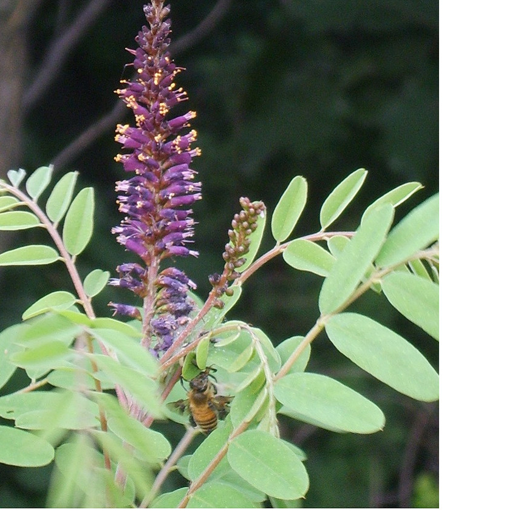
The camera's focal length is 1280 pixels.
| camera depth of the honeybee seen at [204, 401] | 10.8 in |
